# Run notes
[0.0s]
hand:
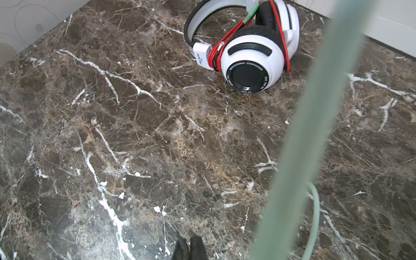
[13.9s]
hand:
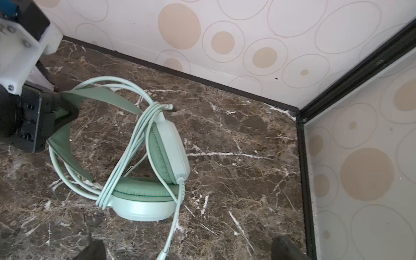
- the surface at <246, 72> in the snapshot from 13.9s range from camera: 534 millimetres
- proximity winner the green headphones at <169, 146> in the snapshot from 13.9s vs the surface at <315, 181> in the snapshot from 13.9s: the green headphones at <169, 146> in the snapshot from 13.9s
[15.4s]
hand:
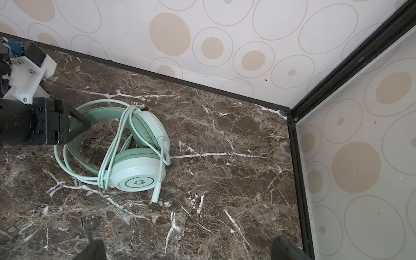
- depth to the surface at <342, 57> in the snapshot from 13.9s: 466 millimetres
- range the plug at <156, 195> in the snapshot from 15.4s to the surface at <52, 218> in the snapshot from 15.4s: 190 millimetres
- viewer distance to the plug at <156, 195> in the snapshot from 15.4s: 339 millimetres
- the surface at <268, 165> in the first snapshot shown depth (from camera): 303 millimetres
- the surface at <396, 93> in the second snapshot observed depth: 408 millimetres
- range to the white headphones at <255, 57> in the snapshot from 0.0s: 277 millimetres
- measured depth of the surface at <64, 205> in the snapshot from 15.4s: 318 millimetres
